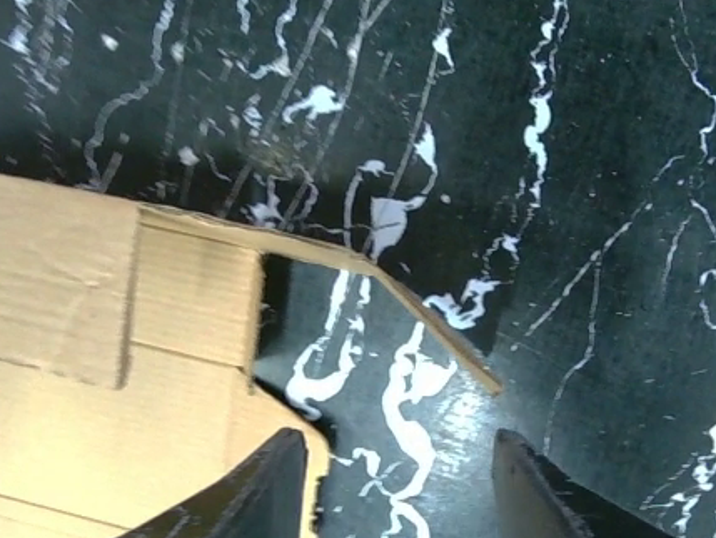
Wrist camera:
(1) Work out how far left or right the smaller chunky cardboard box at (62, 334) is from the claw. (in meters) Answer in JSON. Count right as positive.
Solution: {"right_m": -0.091}
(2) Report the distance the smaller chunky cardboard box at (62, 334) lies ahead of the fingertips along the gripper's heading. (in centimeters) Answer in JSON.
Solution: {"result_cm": 3.8}
